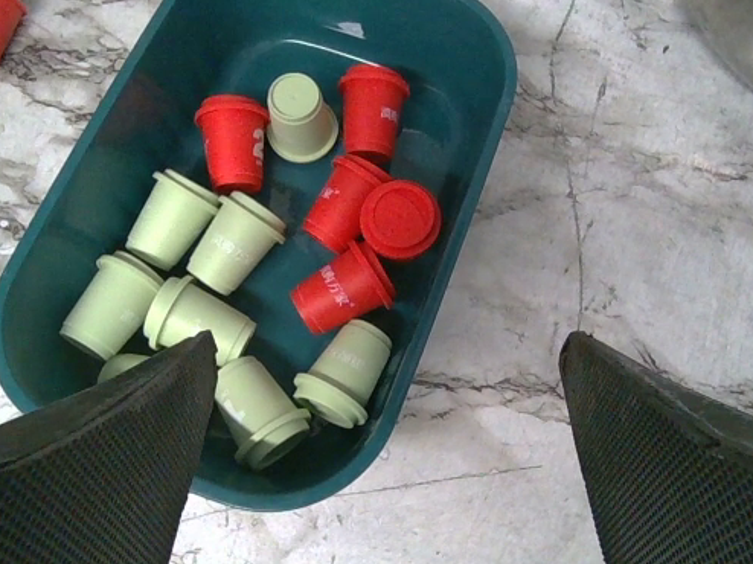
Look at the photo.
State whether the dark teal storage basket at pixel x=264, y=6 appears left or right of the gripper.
Hmm, left.
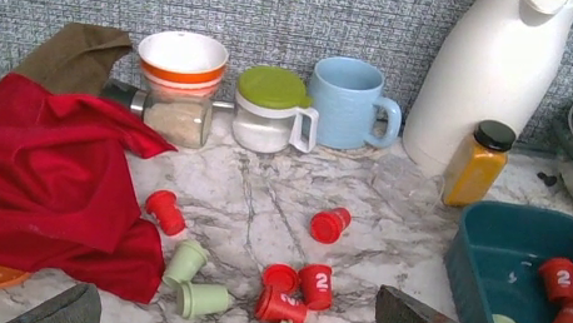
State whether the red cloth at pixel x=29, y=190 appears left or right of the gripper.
Hmm, left.
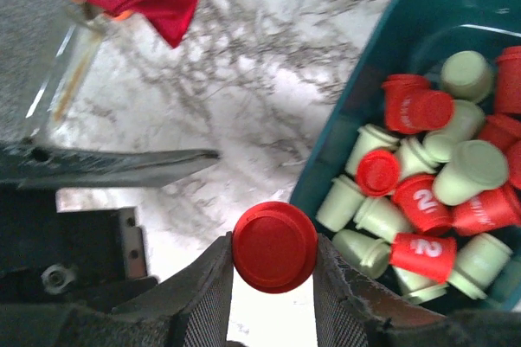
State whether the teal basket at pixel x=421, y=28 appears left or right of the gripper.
Hmm, right.
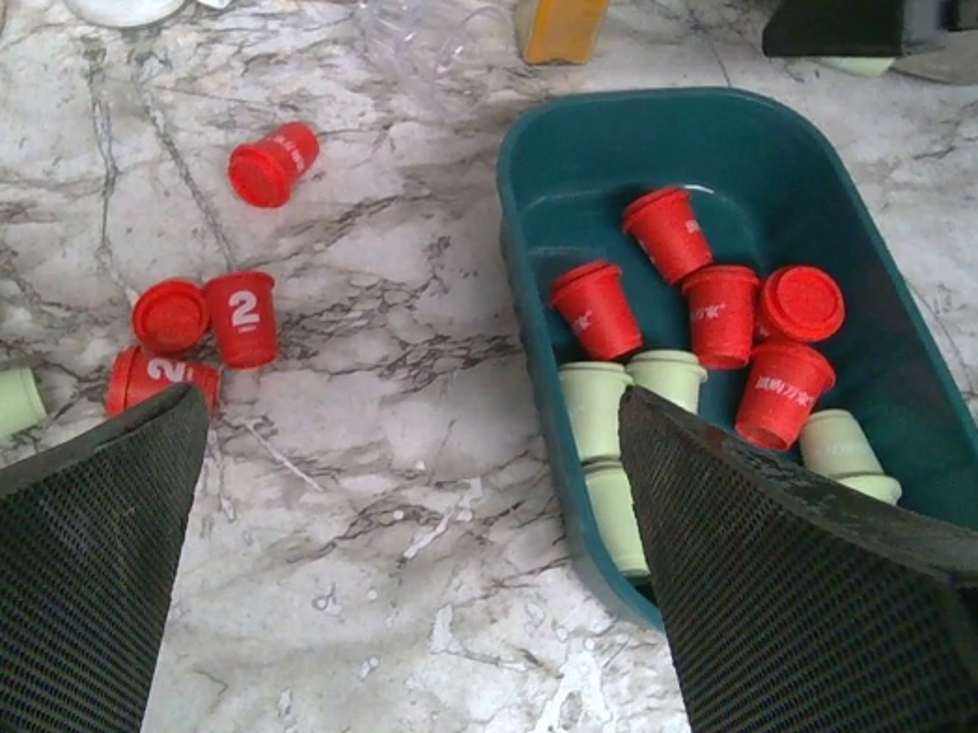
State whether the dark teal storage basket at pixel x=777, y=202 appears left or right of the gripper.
Hmm, right.
